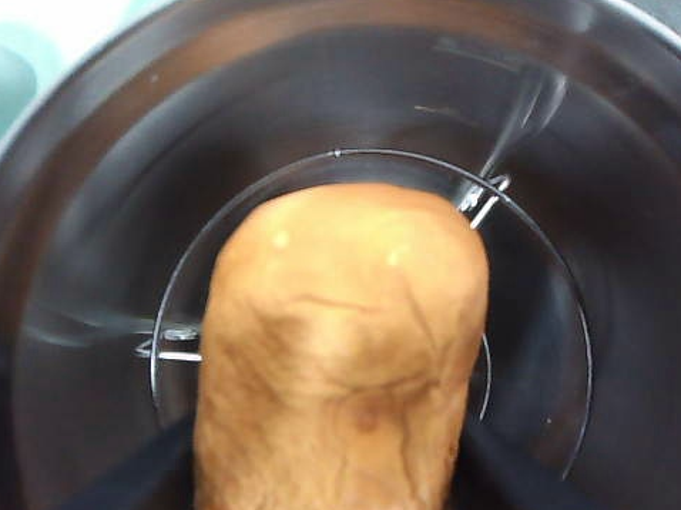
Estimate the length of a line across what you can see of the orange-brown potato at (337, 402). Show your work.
Actual span: about 4.1 cm
Edges: (198, 392), (465, 412)
Span in pixels = sqrt((465 - 198)^2 + (412 - 392)^2) = 268 px
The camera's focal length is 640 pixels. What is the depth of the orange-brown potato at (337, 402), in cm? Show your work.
Depth = focal length * actual span / span in pixels = 640 * 4.1 / 268 = 9.8 cm
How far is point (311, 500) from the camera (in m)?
0.095
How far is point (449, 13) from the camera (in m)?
0.106
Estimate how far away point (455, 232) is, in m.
0.095
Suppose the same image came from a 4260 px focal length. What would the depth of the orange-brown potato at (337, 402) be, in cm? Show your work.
Depth = focal length * actual span / span in pixels = 4260 * 4.1 / 268 = 65.2 cm
